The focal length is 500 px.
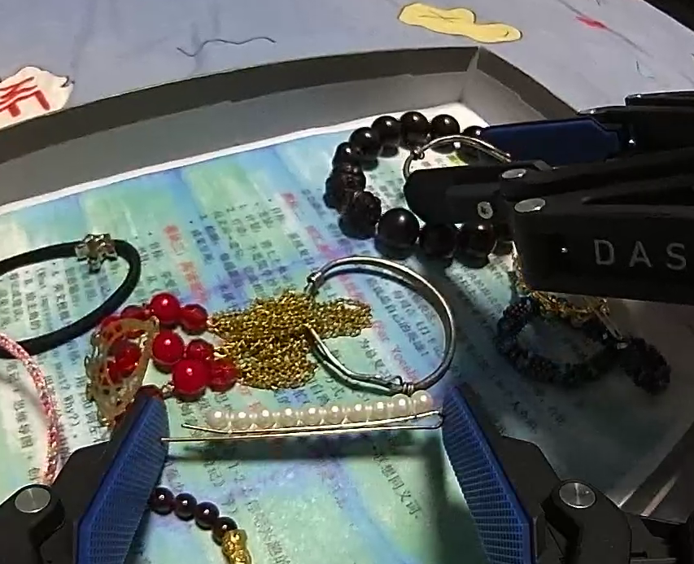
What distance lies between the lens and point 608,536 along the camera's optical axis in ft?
0.214

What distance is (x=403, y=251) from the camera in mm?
172

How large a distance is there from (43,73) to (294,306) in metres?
0.206

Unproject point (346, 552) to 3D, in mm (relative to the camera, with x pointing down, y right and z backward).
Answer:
(64, 1, -106)

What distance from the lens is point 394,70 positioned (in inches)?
8.28

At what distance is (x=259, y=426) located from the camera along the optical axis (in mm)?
115

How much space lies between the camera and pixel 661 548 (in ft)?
0.215

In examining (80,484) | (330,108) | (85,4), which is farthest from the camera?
(85,4)

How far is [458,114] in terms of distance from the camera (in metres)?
0.236

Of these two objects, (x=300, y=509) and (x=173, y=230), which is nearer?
(x=300, y=509)

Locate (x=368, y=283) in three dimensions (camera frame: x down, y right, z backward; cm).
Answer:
(0.1, 0.7, -16.2)

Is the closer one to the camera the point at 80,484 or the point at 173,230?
the point at 80,484

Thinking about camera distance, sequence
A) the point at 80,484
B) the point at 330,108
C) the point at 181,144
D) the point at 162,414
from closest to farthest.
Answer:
the point at 80,484, the point at 162,414, the point at 181,144, the point at 330,108

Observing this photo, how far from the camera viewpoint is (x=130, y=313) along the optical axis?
0.134 meters

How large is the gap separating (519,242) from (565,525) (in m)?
0.057

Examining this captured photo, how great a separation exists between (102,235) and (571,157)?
0.543 feet

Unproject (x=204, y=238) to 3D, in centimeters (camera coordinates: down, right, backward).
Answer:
(-1.4, -4.7, -16.1)

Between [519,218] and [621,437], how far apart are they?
0.087m

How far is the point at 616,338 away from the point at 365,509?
0.341ft

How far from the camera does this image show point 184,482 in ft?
0.362

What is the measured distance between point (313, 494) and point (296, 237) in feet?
0.283

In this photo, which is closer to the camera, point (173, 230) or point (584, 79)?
point (173, 230)

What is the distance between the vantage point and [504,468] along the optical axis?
0.280ft
